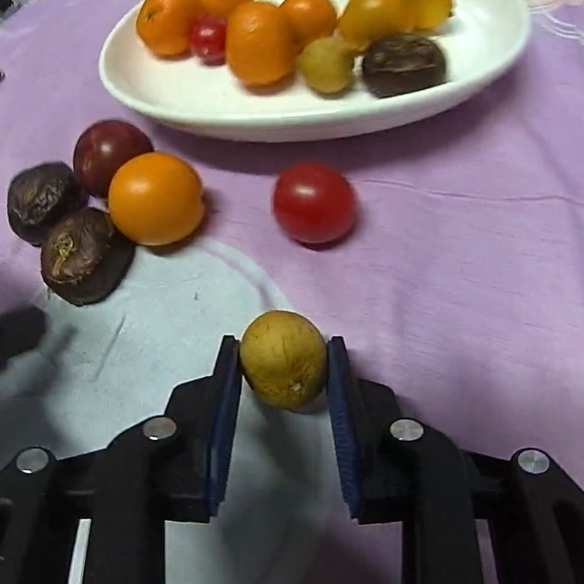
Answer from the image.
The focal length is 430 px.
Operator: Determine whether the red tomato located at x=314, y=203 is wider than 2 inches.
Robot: No
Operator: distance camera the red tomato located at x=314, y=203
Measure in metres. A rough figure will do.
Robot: Approximately 0.15 metres
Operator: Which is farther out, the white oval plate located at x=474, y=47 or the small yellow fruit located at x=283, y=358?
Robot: The white oval plate
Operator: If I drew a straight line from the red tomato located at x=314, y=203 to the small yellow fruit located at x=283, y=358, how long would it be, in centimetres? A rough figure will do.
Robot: Approximately 6 centimetres
